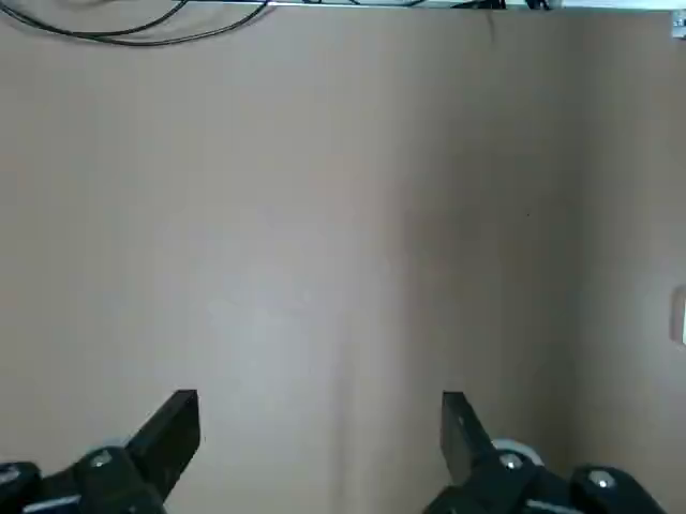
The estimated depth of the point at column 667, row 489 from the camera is 642 millimetres.
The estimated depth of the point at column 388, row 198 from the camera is 621 millimetres.
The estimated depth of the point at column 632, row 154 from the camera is 617 millimetres.
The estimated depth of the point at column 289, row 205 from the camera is 622 millimetres.
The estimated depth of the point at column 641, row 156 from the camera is 617 millimetres.
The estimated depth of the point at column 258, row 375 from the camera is 634 millimetres.
